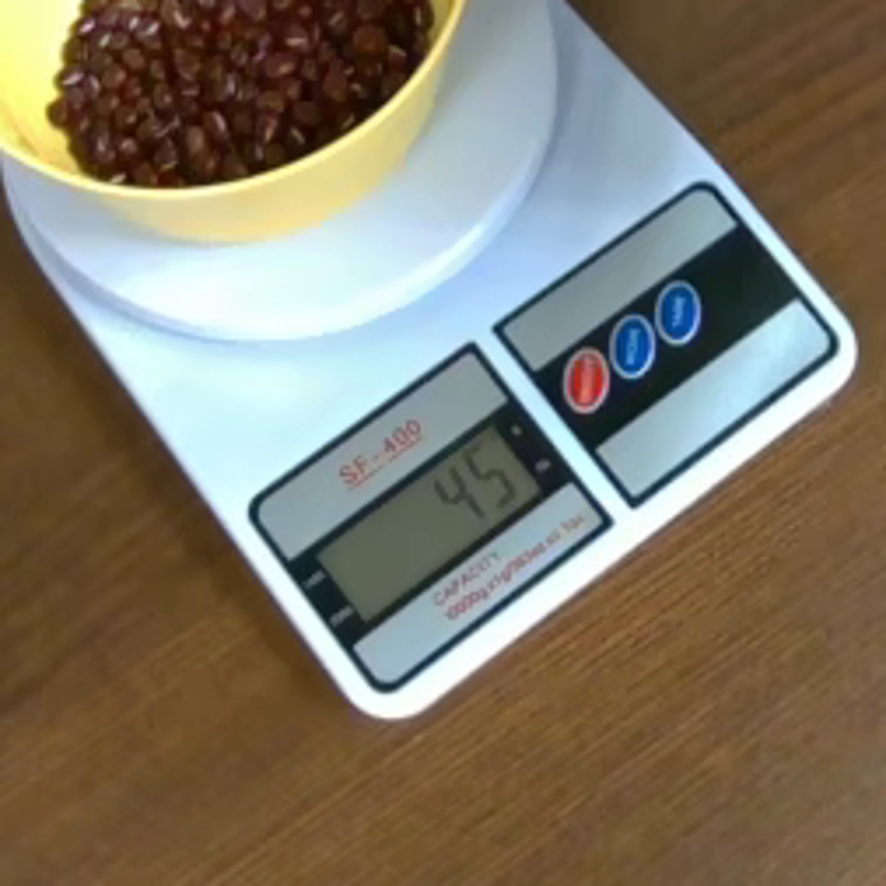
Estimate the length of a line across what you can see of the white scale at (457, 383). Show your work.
Actual size ≈ 15.1 cm
Edge pixels: (180, 463), (656, 106)
Size in the image = √((656 − 180)² + (463 − 106)²) = 595 px
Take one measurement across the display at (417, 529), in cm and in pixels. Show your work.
Actual size ≈ 5.1 cm
Edge pixels: (341, 585), (517, 458)
Size in the image = √((517 − 341)² + (585 − 458)²) = 217 px
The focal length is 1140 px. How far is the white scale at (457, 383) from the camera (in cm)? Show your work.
Distance from the camera = focal length × actual size ÷ size in the image = 1140 × 15.1 ÷ 595 = 28.9 cm
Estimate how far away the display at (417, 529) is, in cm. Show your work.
Distance from the camera = focal length × actual size ÷ size in the image = 1140 × 5.1 ÷ 217 = 26.8 cm
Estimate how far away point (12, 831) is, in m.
0.270
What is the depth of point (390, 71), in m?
0.269
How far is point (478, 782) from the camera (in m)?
0.270
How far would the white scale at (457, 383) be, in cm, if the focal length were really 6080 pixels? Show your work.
Distance from the camera = focal length × actual size ÷ size in the image = 6080 × 15.1 ÷ 595 = 154.3 cm
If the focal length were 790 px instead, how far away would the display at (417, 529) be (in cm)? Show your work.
Distance from the camera = focal length × actual size ÷ size in the image = 790 × 5.1 ÷ 217 = 18.6 cm
